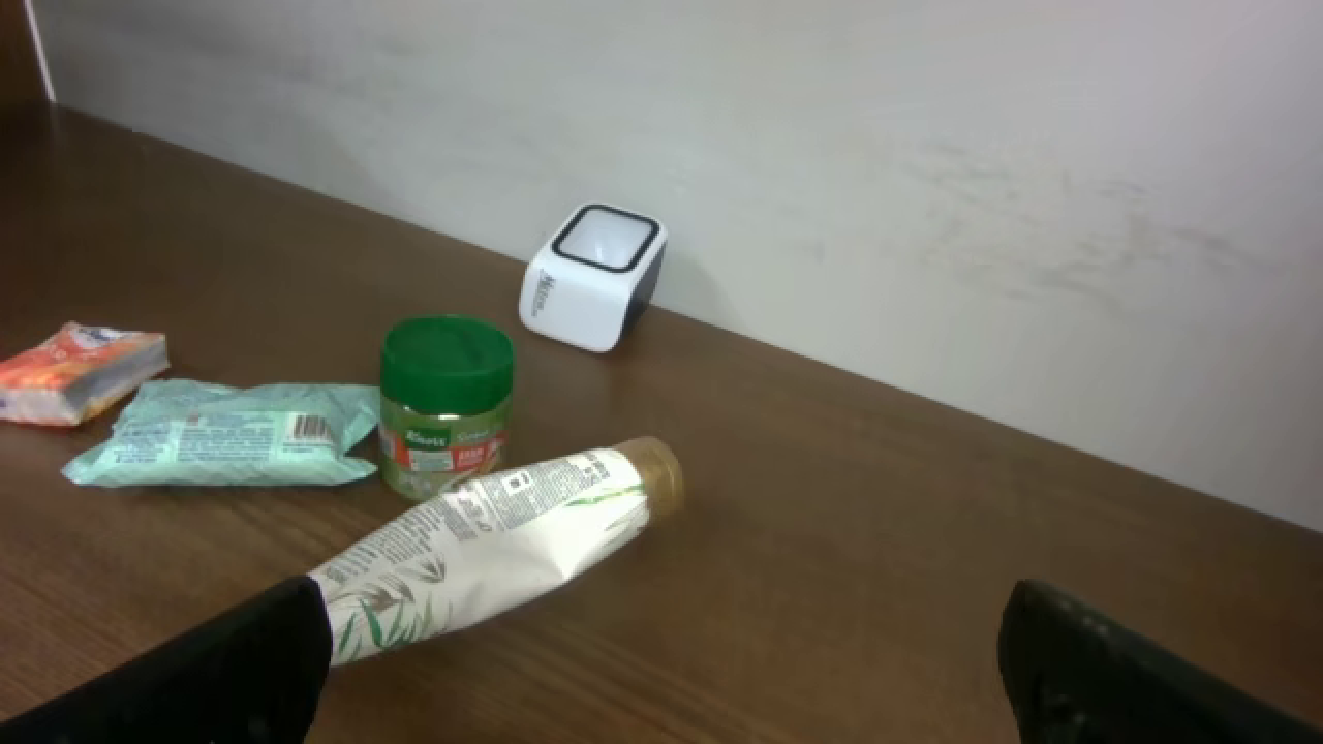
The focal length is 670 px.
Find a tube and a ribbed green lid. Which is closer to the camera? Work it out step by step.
Tube: pixel (517, 530), depth ~ 30.3 cm
Ribbed green lid: pixel (447, 352), depth ~ 33.5 cm
Depths: 30.3 < 33.5
Closer to the camera: tube
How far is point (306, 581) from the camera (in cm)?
9.1
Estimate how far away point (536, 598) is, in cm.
31.9
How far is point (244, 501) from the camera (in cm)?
33.4
